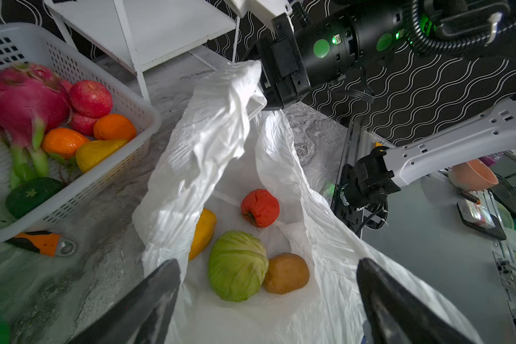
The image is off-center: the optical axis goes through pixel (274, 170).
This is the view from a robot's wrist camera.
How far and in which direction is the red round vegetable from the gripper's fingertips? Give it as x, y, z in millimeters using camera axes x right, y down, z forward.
[-19, 36, 281]

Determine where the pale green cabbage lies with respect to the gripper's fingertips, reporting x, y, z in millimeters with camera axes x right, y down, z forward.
[-49, 97, 195]

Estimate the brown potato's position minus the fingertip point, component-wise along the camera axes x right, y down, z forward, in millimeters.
[27, 128, 233]

